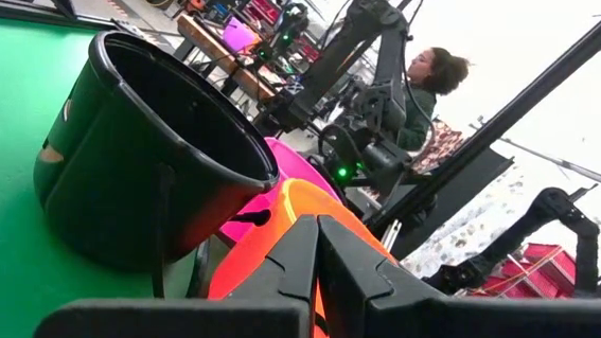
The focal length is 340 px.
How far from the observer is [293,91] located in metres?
0.72

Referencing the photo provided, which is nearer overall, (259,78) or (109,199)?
(109,199)

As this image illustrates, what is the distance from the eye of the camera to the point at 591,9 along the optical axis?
3162 mm

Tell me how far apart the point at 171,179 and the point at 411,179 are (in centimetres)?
67.3

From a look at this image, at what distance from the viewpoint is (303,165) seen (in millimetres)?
525

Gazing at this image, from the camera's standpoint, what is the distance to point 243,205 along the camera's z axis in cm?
28.1

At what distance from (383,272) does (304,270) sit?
1.5cm

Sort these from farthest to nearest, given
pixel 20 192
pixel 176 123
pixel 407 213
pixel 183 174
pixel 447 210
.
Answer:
1. pixel 447 210
2. pixel 407 213
3. pixel 176 123
4. pixel 20 192
5. pixel 183 174

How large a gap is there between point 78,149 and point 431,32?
4123mm

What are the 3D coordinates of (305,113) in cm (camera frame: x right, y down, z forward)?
(1.0, -11.5, 71.8)

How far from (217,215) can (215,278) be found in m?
0.07

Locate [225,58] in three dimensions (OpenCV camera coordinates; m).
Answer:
(-0.399, -0.582, 1.803)

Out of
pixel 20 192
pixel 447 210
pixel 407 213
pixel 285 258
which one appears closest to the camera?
pixel 285 258

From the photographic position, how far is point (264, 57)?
80.88 inches

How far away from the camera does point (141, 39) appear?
30.4 centimetres

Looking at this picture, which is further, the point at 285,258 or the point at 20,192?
the point at 20,192

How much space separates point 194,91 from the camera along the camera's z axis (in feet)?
1.17

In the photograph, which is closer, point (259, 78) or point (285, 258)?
point (285, 258)

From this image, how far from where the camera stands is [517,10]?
11.352 ft

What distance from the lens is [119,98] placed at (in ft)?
0.66

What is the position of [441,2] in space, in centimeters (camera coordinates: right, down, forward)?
(146.9, -173.9, 363.4)

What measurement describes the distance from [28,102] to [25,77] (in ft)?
0.16

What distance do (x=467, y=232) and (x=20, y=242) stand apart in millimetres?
3438
